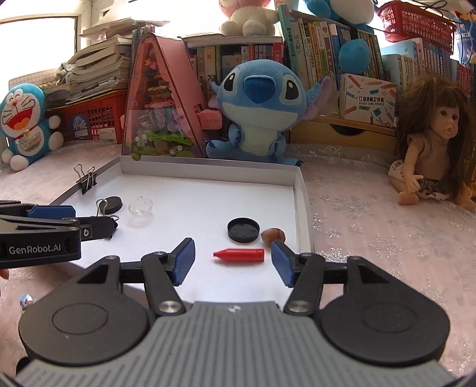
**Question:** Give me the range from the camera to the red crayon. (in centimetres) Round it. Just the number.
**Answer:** 19

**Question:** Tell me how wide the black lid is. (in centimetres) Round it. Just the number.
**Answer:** 3

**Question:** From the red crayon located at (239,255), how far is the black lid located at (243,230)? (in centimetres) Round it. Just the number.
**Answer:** 4

